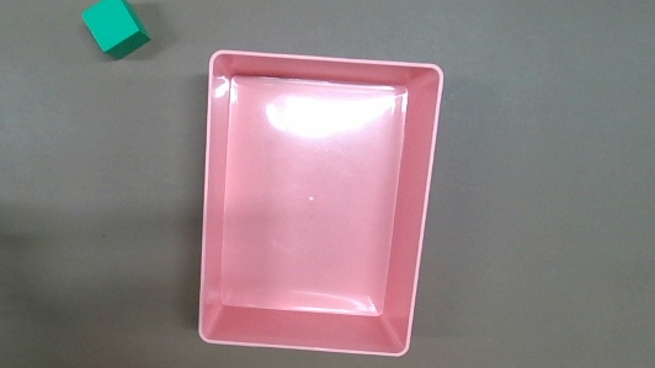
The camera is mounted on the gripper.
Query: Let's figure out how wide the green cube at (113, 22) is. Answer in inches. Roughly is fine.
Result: Roughly 2 in.
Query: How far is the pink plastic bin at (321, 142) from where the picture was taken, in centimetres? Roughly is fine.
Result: 60 cm or so.
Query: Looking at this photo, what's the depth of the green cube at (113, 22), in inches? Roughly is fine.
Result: That's 21 in.
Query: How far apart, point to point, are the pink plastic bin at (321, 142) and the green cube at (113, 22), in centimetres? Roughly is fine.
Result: Looks like 28 cm.
